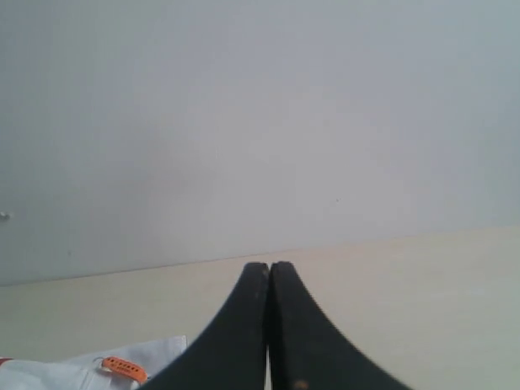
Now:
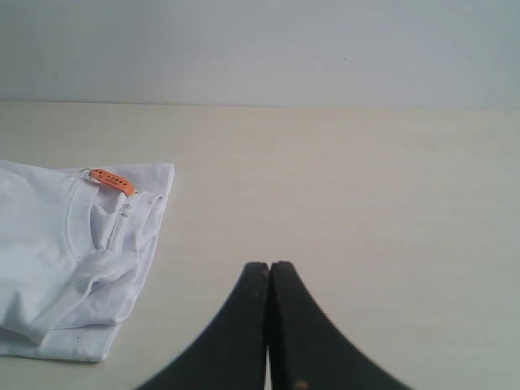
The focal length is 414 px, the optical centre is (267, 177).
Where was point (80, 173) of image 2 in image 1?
[93, 363]
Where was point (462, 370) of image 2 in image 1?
out of view
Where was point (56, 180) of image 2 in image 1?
[70, 376]
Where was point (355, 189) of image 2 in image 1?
[369, 339]
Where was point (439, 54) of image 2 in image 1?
[423, 187]
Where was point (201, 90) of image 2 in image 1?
[207, 248]
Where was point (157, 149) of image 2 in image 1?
[167, 319]
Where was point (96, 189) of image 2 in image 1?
[109, 379]
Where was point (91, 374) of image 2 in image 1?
out of view
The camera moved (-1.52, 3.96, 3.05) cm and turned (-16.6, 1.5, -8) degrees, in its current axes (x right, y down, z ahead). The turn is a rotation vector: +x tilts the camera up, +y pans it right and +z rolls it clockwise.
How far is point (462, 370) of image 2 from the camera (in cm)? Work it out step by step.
Match in image 1: out of view, so can't triangulate
Estimated depth: about 29.8 cm
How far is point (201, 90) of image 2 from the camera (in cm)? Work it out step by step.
Match in image 1: (207, 248)
Lens distortion: small
Corrected for the turn = (207, 248) rotated by (16.6, -1.5, 8) degrees = (195, 118)
Parallax in y = 118 - 90 = 28 px
Pixels from centre = 118 - 177 = -59 px
Depth = (focal length * move down - pixels from centre * move ahead) / parallax = (414 * 3.96 - (-59) * 3.05) / 28 = (1639.44 - (-179.95)) / 28 = 1819.39 / 28 = 65.0 cm
